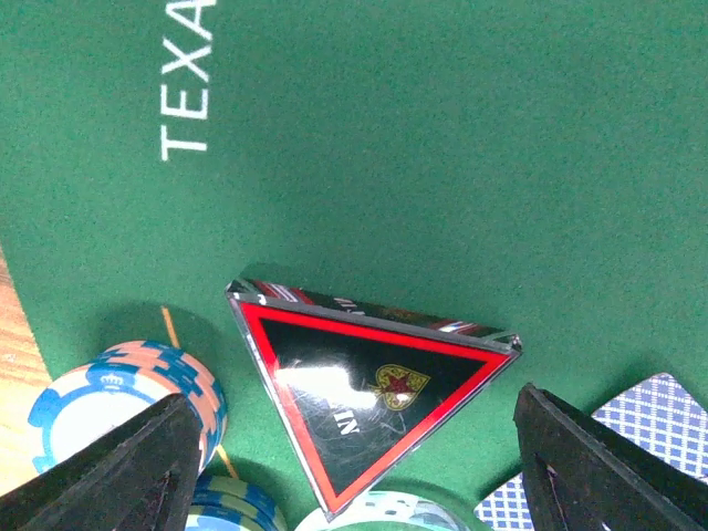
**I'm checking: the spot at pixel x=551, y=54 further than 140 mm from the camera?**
no

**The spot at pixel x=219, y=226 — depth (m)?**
Roughly 0.101 m from the viewpoint.

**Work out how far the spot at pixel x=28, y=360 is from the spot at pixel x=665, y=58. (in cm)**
Somewhere around 16.8 cm.

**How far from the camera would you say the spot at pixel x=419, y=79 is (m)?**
I'd estimate 0.090 m.

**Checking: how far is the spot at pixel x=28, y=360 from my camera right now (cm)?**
11.5 cm, roughly.

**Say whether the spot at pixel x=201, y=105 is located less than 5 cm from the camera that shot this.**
no

